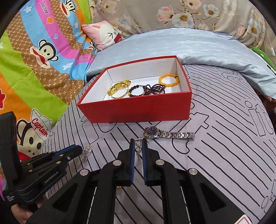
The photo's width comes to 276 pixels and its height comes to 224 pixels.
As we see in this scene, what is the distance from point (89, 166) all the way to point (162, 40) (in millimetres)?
728

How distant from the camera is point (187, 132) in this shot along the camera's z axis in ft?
0.574

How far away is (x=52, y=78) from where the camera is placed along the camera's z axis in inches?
14.48

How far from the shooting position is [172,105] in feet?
0.548

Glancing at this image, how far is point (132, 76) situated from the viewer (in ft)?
1.094

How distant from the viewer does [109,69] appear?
324 mm

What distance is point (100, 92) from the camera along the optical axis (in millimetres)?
294

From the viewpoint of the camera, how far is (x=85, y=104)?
0.656 ft

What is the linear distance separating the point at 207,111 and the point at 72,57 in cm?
73.1

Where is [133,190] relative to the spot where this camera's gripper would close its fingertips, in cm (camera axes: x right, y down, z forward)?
(-0.9, 7.7, 0.6)

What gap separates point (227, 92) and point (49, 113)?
22.90 inches

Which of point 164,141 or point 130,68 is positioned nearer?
point 164,141

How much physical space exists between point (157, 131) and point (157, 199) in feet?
0.384

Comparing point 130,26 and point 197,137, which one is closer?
point 197,137

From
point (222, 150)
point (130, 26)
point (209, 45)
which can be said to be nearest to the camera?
point (222, 150)

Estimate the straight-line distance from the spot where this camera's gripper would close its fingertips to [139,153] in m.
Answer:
0.052

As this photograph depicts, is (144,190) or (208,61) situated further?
(208,61)

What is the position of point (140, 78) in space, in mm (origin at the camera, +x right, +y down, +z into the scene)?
(6, -123, 334)

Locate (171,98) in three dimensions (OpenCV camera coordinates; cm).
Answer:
(5.0, -2.7, 15.6)

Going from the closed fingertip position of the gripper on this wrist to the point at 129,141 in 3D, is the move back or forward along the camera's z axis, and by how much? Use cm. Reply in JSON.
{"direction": "forward", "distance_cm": 6.6}

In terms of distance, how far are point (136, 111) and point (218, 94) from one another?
210 millimetres

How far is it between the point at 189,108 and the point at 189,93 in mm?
32

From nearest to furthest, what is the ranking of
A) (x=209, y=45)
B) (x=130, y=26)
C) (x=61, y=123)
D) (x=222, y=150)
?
1. (x=222, y=150)
2. (x=61, y=123)
3. (x=209, y=45)
4. (x=130, y=26)

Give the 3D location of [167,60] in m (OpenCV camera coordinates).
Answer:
(0.085, -0.161, 0.273)

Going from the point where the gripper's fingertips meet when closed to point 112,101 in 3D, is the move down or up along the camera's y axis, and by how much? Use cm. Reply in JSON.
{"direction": "up", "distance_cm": 6.2}

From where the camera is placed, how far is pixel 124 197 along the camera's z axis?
0.422ft

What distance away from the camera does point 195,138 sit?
16.3 centimetres
